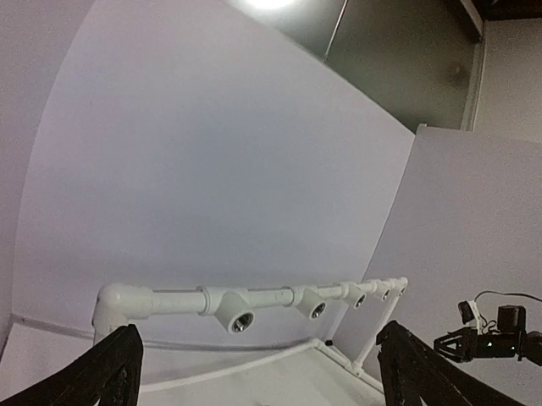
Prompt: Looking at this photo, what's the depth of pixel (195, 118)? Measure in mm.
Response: 630mm

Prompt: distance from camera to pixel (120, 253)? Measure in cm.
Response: 62.8cm

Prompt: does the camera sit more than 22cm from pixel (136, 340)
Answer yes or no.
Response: no

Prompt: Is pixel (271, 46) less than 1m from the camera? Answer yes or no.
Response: yes

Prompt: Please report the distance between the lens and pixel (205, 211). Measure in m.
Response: 0.703m

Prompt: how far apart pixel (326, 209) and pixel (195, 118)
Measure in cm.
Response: 48.5cm

